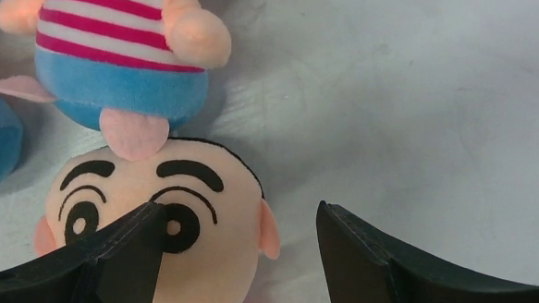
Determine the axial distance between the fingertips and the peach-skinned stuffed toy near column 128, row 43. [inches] 2.1 inches from the fingertips.
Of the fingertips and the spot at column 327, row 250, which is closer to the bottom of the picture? The spot at column 327, row 250 is nearer the bottom of the picture than the fingertips.
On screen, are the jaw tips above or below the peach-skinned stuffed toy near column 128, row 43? In the image, the jaw tips are below the peach-skinned stuffed toy near column 128, row 43.
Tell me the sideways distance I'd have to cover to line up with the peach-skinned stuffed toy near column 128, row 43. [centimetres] 4.4 centimetres to the left to line up with the peach-skinned stuffed toy near column 128, row 43.
